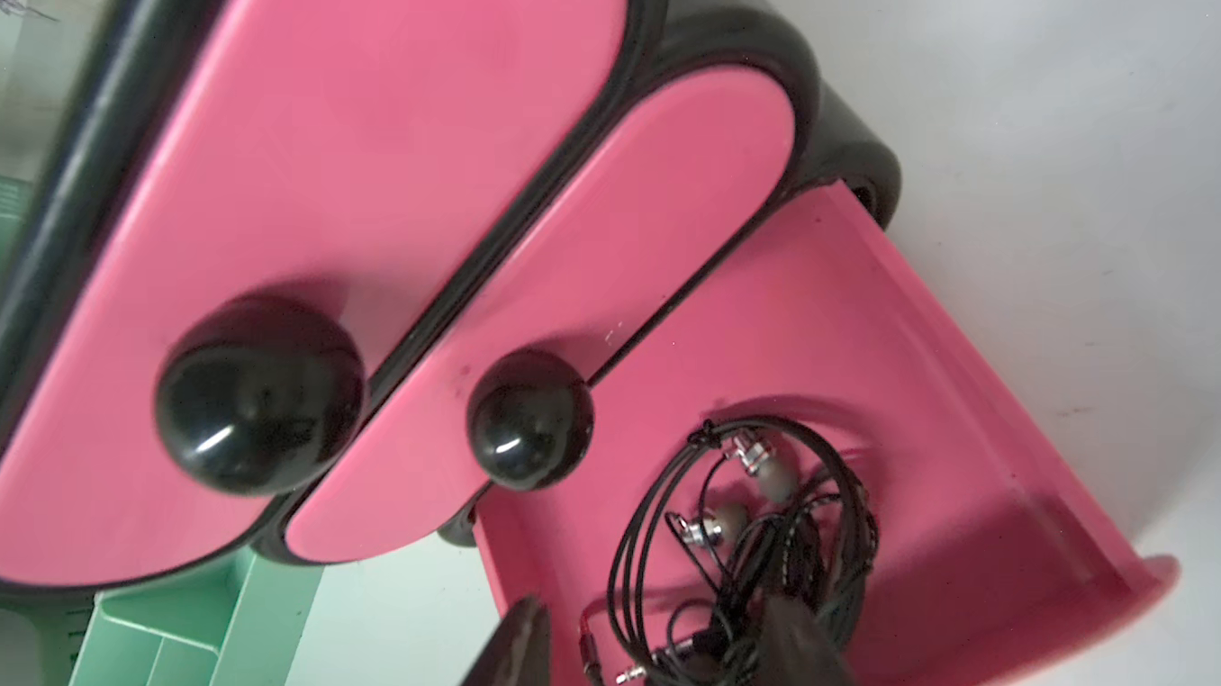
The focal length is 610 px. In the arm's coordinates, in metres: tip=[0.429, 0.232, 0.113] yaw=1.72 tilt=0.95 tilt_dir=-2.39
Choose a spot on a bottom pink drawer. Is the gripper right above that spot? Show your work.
Bottom pink drawer: pixel (815, 334)
Spot straight below the gripper: (858, 564)
Offset right in the image ≈ -0.011 m
Offset up in the image ≈ 0.062 m
Image right, in the arm's axes = (cos(yaw), sin(yaw)) = (cos(1.72), sin(1.72)) = (-0.149, 0.989)
Image up, in the arm's axes = (-sin(yaw), cos(yaw)) = (-0.989, -0.149)
Move = offset right * image right + offset up * image up = -0.011 * (-0.149, 0.989) + 0.062 * (-0.989, -0.149) = (-0.060, -0.020) m
Goal = tip + move = (0.429, 0.232) + (-0.060, -0.020) = (0.369, 0.212) m
Length of the move = sqrt((-0.060)^2 + (-0.020)^2) = 0.063 m
Lined up (within 0.02 m)? 0.063 >= 0.02, so no
